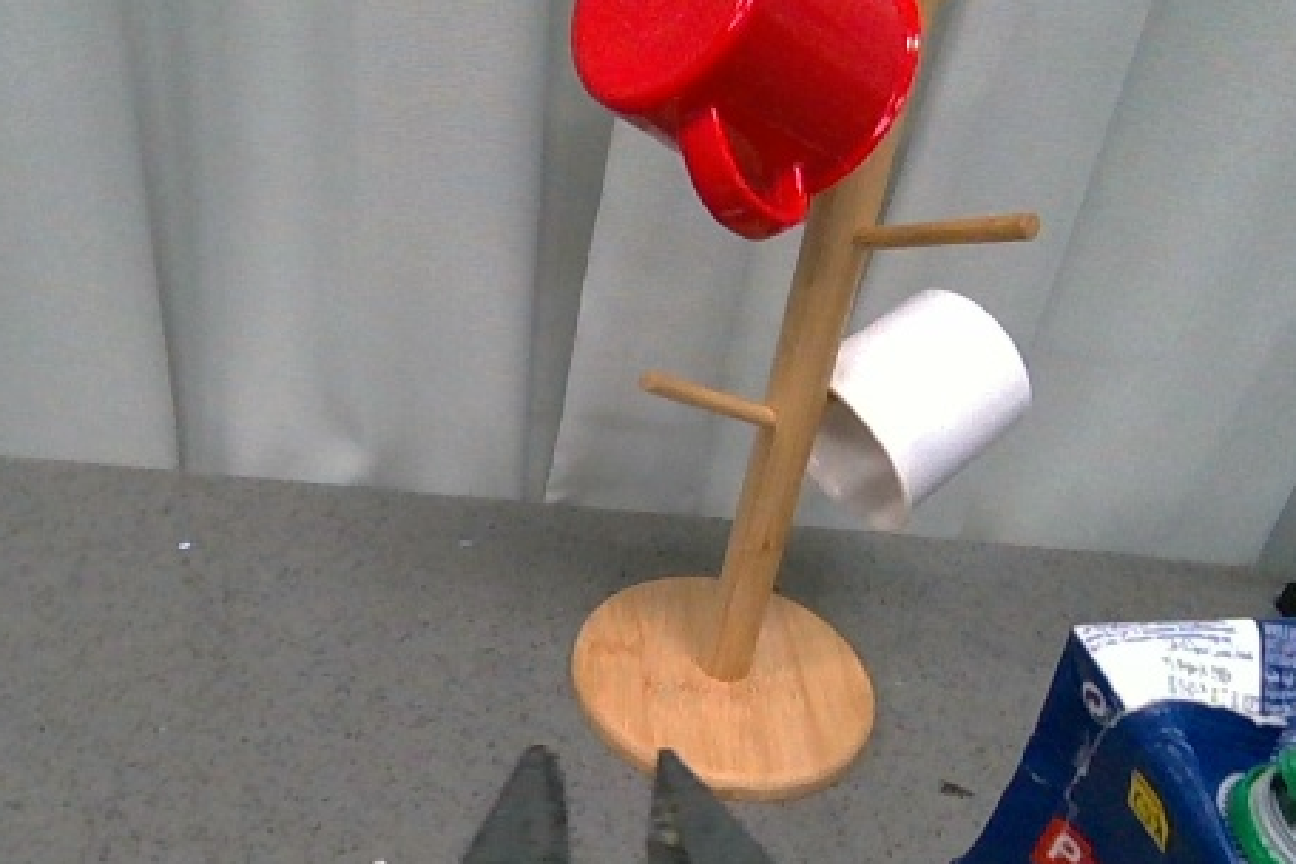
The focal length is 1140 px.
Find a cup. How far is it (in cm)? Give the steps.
Position in the image: (930, 379)
Endpoints: (817, 485), (995, 321)
Span in the image = √((995 - 817)² + (485 - 321)²) = 242 px
Real span ≈ 9.2 cm
Distance from the camera = focal length · real span / span in the image = 1140 · 9.2 / 242 = 43.3 cm
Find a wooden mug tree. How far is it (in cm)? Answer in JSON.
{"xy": [717, 669], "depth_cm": 48.7}
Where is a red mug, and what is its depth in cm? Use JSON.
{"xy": [743, 35], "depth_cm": 27.6}
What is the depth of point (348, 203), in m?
0.52
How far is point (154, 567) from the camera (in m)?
0.54
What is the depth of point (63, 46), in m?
0.49
